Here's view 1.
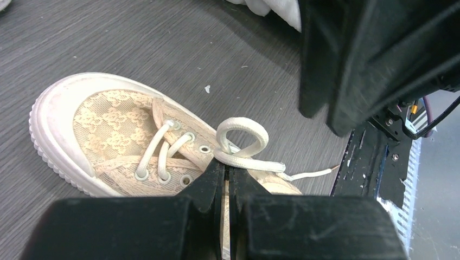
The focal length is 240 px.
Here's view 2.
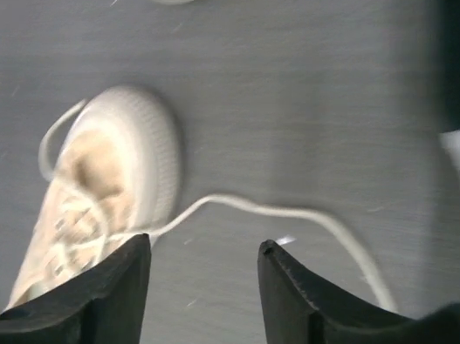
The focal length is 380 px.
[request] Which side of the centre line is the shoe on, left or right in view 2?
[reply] Left.
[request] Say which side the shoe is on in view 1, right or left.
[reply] Left.
